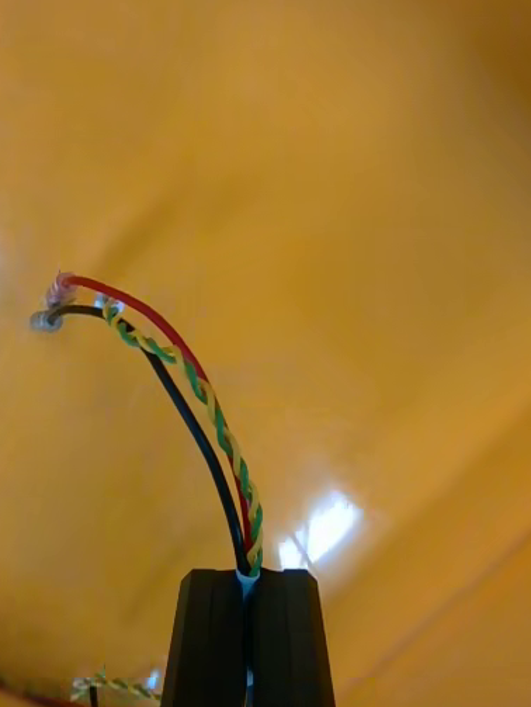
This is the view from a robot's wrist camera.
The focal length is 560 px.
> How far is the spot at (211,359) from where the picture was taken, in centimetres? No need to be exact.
17 centimetres
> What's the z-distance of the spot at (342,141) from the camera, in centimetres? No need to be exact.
15 centimetres
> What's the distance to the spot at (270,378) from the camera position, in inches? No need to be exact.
7 inches
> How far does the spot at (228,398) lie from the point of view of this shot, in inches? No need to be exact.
7 inches
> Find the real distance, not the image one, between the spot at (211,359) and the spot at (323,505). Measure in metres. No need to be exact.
0.07 metres
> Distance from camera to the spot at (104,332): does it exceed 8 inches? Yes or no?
no
